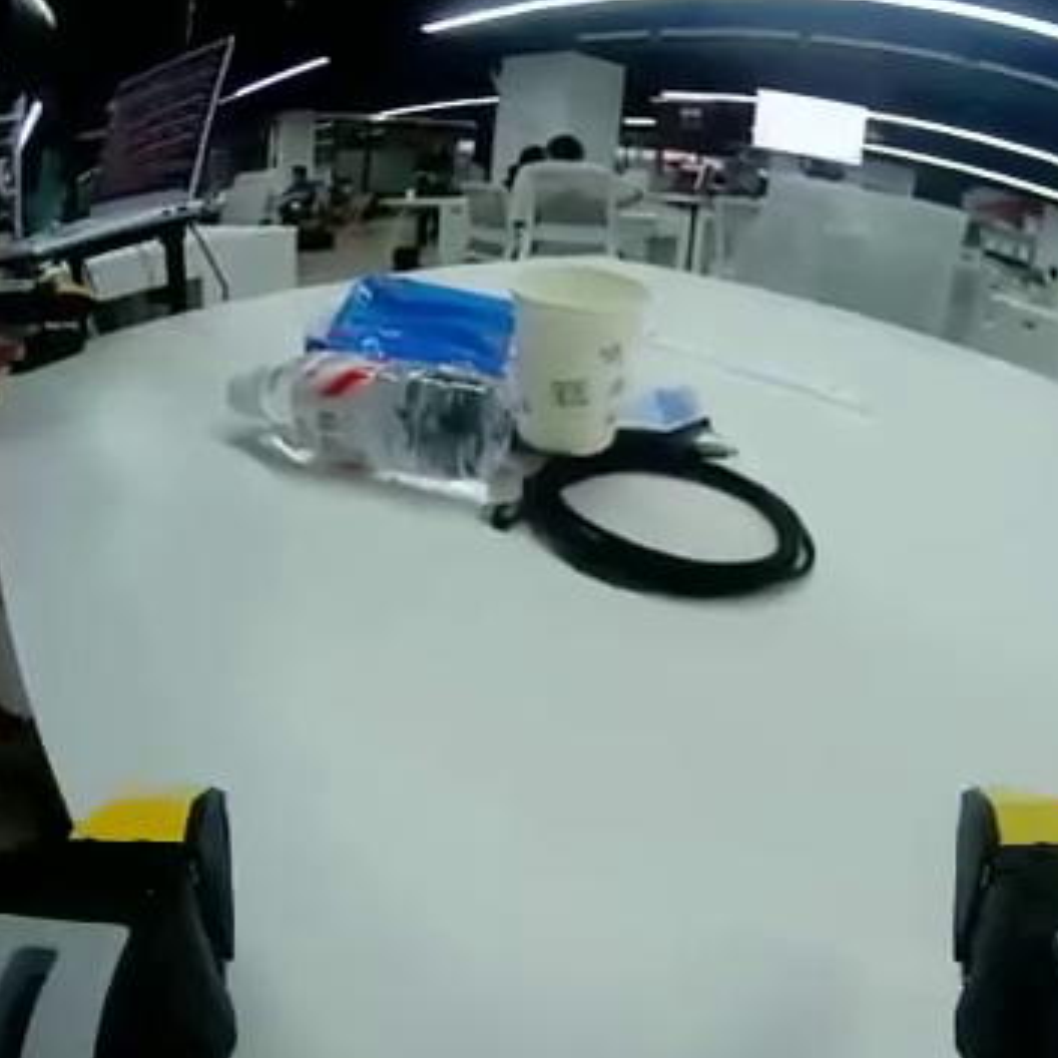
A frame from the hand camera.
[request] Nudge the paper cup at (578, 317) a little leftward in the picture: are the blue packet at (392, 317) and the paper cup then closer together or further apart?
[reply] closer together
[request] Moving the bottle at (386, 416) only sideways to close the gap with the paper cup, does it go left or right?
[reply] right
